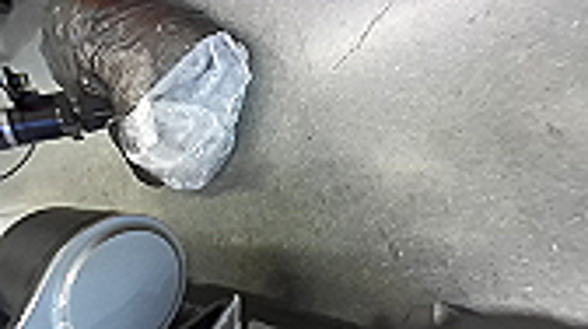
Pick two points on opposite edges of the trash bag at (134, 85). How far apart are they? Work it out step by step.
Physical span ≈ 31.3 cm
Endpoints: (52, 64), (235, 112)
Span in pixels = √((235 − 52)² + (112 − 64)²) = 189 px
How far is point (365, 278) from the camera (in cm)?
43.6
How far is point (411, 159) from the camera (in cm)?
38.9
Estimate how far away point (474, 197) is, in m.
0.352
